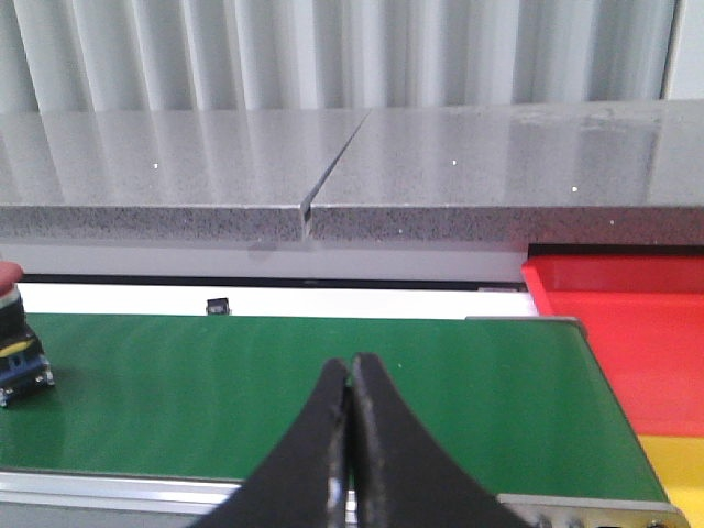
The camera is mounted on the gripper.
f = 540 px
<question>Quick one: how much further out is the surface at (606, 320) than the surface at (677, 373)? Report lengths in inches. No need to be exact.</question>
<answer>3 in</answer>
<question>Can you estimate how far the surface at (606, 320) is from the surface at (532, 287)?
[A] 12 in
[B] 7 in
[C] 3 in
[D] 5 in</question>
<answer>C</answer>
<question>I need to know: is the surface at (376, 18) nearer the camera than the surface at (152, 475) is?
[A] Yes
[B] No</question>
<answer>B</answer>
<question>How far is the surface at (327, 233) from me, looking through this camera?
[A] 21 in
[B] 13 in</question>
<answer>A</answer>
<question>Camera distance of the surface at (532, 287)?
[A] 11 in
[B] 19 in</question>
<answer>B</answer>
<question>Let me know the depth of the surface at (694, 45).
[A] 38 in
[B] 60 in
[C] 95 in
[D] 150 in</question>
<answer>A</answer>
<question>What's the distance between the surface at (677, 373) and the surface at (694, 45)?
[A] 68 in
[B] 150 in
[C] 31 in</question>
<answer>C</answer>
